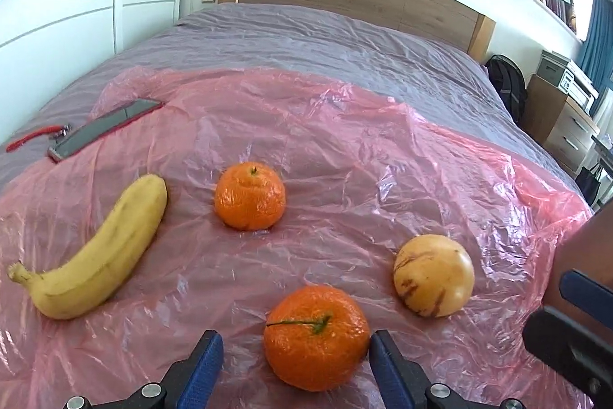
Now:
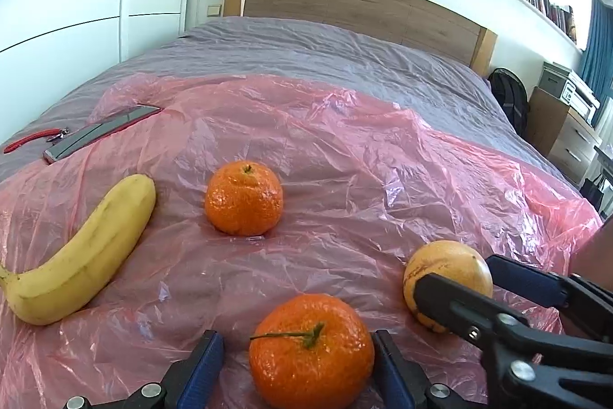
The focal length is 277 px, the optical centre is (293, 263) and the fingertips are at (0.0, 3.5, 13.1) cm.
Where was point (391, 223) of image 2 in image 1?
[383, 217]
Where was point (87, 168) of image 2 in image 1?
[97, 168]
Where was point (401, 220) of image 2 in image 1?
[393, 214]
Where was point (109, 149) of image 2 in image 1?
[117, 148]
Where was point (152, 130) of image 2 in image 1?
[157, 129]
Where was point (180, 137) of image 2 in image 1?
[187, 137]
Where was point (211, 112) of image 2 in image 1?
[214, 110]
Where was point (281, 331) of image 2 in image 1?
[294, 319]
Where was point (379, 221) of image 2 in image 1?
[372, 215]
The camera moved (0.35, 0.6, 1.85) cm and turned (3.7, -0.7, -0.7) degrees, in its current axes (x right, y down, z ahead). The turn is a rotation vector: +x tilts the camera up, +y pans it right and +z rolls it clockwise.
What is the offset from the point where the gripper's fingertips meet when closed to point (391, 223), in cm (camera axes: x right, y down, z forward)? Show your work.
In image 1: (383, 217)
Lens distortion: small
Without the rotation = (383, 217) rotated by (-3.7, 0.7, 0.7) degrees = (386, 236)
Disparity in y = 236 - 223 = 13 px
Pixels from centre = 236 - 263 = -27 px
Depth = (focal length * move down - pixels from centre * move ahead) / disparity = (277 * 0.6 - (-27) * 1.85) / 13 = (166.2 - (-49.95)) / 13 = 216.15 / 13 = 16.6 cm
Right of the camera: about 6.2 cm
Down from the camera: about -2.5 cm
Offset = (right, down, depth) - fingertips = (6.2, -2.5, 16.6) - (0.0, 3.5, 13.1) = (6.2, -6.0, 3.5) cm
Is that point where the fingertips would close? no
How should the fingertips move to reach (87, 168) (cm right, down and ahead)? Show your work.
In image 1: (97, 168)
Lens distortion: too large to triangulate
Estimated depth: about 16.6 cm
Right of the camera: about -16.4 cm
Down from the camera: about -7.6 cm
Offset = (right, down, depth) - fingertips = (-16.4, -7.6, 16.6) - (0.0, 3.5, 13.1) = (-16.4, -11.1, 3.5) cm
Is that point where the fingertips would close? no
